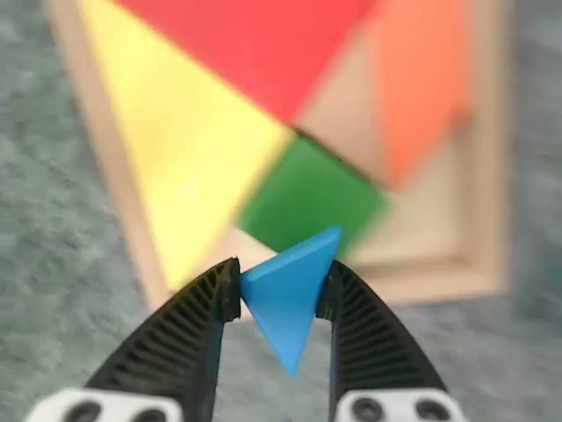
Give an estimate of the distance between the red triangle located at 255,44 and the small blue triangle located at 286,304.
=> approximately 7.9 cm
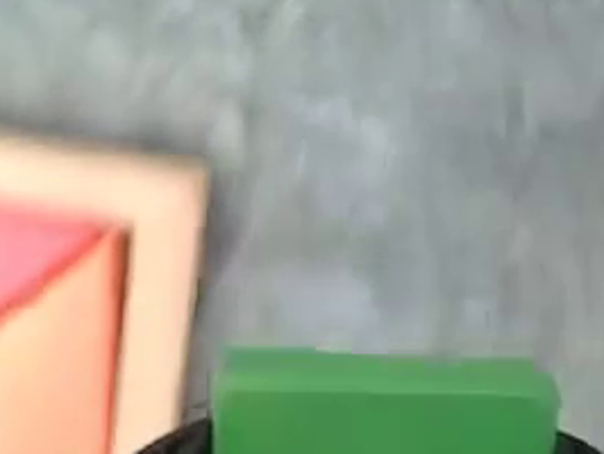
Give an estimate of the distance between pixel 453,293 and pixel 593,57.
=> approximately 4.1 cm
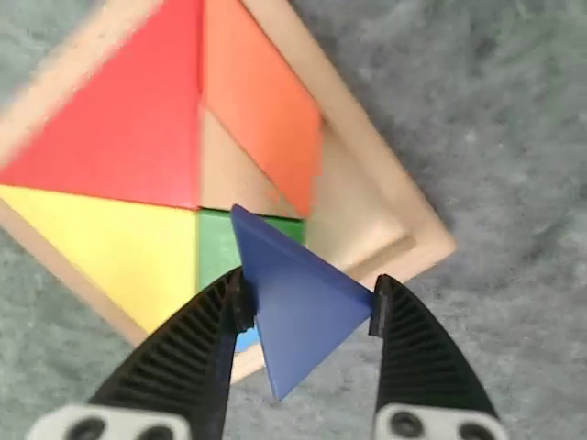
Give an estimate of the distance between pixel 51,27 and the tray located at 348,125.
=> approximately 9.3 cm
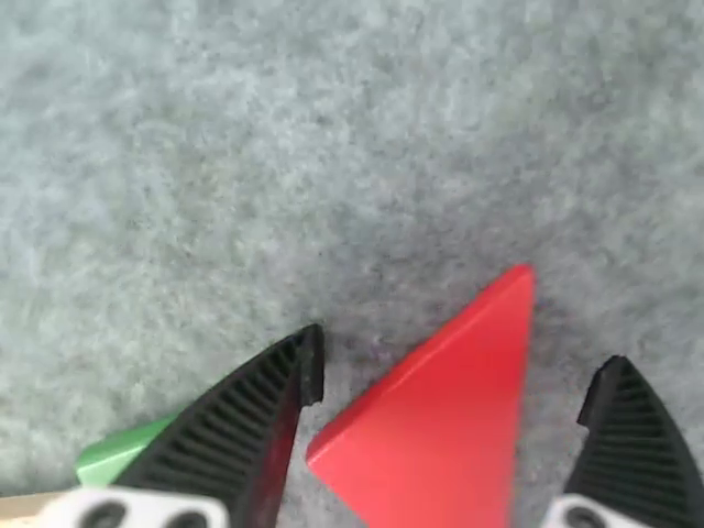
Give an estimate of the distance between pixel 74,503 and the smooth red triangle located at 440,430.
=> approximately 8.6 cm
